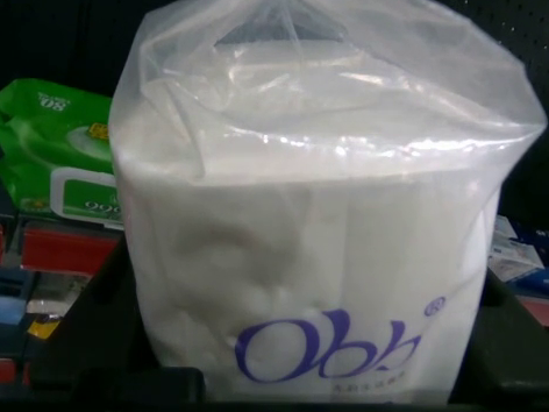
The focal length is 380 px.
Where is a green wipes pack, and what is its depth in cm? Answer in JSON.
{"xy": [45, 116], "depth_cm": 26.6}
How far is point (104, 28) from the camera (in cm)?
46.4
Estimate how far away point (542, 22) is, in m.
0.526
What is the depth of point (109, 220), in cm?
32.3
